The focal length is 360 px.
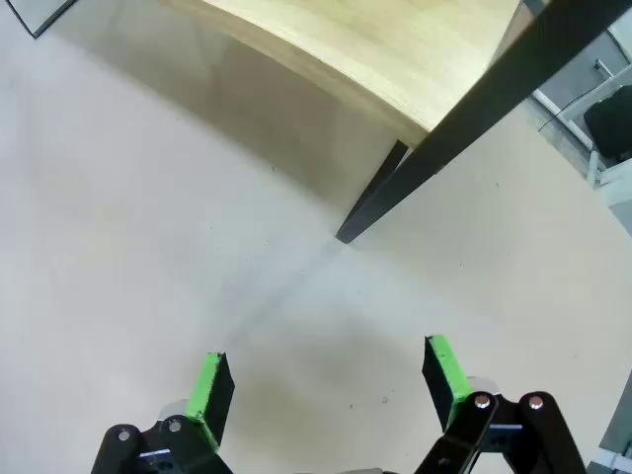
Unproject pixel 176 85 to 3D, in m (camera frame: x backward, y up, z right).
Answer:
(-0.266, 0.136, -0.120)

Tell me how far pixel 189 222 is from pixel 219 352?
0.097m

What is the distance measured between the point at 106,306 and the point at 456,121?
256mm

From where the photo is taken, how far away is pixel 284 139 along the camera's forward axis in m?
0.269

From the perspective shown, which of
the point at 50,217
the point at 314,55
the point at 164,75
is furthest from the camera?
the point at 164,75

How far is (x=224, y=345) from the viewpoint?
239 mm

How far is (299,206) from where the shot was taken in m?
0.262

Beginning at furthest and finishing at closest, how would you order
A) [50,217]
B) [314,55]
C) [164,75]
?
[164,75], [50,217], [314,55]

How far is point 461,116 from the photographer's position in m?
0.089

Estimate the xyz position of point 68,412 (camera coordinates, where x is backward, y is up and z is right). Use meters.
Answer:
(-0.212, -0.135, -0.200)

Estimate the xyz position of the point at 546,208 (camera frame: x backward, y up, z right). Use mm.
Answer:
(-294, 35, 224)

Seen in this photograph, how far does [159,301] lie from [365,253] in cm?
15.7

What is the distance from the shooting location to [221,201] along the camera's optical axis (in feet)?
0.838

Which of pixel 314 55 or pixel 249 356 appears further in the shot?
pixel 249 356

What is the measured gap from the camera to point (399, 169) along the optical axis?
131 millimetres

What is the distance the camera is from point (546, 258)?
0.285 m

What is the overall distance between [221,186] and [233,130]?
0.047 meters

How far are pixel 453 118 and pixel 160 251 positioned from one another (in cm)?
22.1

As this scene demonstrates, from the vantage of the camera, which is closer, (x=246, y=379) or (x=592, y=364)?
(x=246, y=379)

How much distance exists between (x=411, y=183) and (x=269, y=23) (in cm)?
8.0

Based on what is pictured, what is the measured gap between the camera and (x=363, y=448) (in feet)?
0.781

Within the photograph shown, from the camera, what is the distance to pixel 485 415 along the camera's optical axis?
0.082m

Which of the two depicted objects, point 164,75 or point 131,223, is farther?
point 164,75
